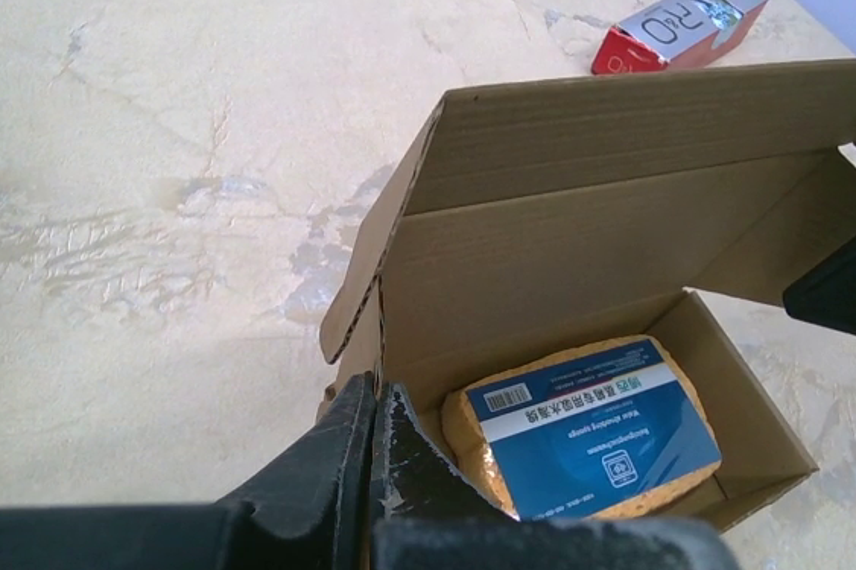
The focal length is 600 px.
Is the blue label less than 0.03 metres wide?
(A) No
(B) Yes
A
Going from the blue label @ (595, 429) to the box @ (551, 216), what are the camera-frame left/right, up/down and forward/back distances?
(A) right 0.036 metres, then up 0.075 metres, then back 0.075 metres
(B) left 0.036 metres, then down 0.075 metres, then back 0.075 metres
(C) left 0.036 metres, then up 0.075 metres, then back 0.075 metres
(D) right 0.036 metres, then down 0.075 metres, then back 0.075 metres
C
